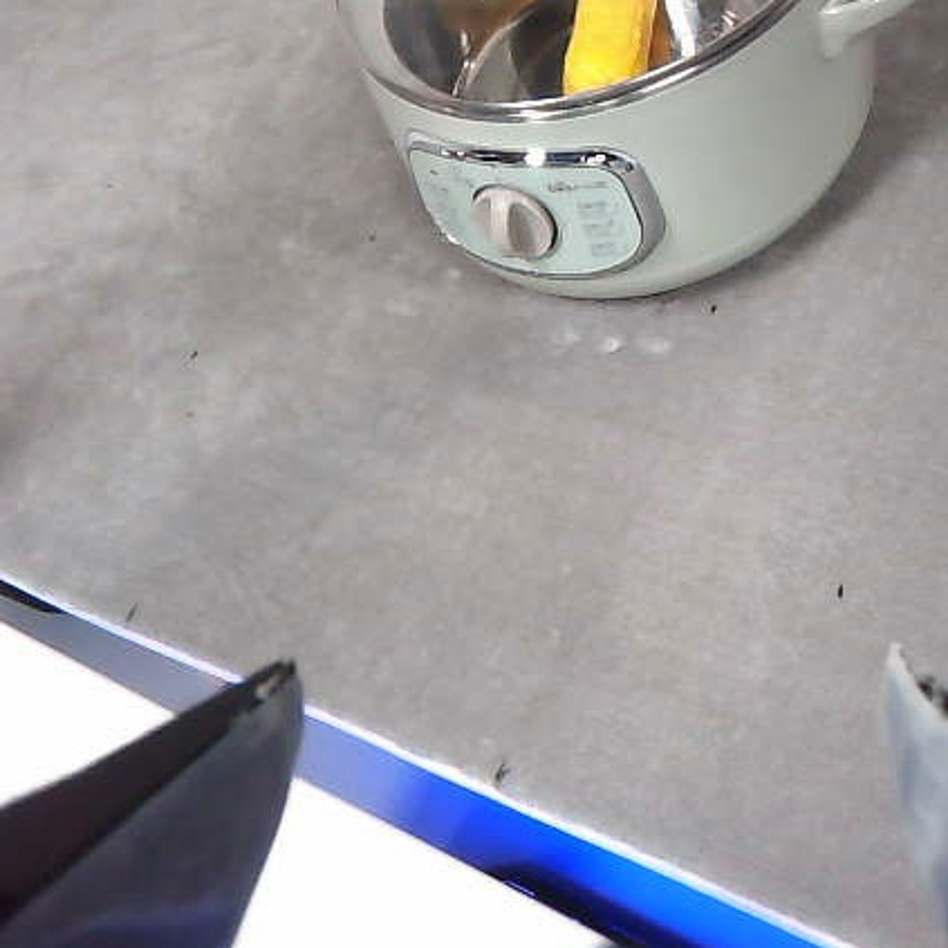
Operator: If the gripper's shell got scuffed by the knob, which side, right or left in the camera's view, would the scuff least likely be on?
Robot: right
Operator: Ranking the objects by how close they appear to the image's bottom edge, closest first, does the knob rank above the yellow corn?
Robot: yes
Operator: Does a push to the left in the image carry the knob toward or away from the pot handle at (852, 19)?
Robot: away from
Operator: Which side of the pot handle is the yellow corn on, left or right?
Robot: left
